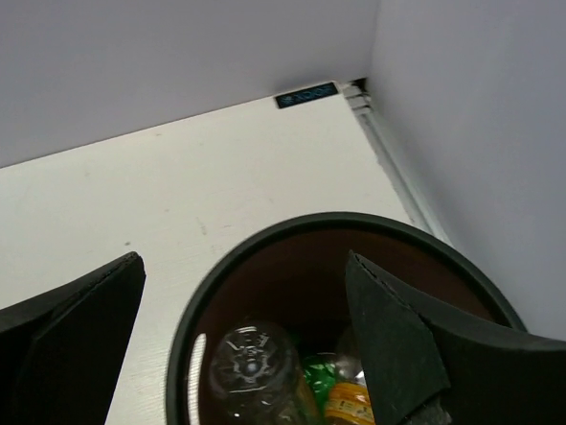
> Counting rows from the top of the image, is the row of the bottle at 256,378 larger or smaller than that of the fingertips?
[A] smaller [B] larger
B
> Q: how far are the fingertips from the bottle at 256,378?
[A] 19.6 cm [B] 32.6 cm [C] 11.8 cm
C
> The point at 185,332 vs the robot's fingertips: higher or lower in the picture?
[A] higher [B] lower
B
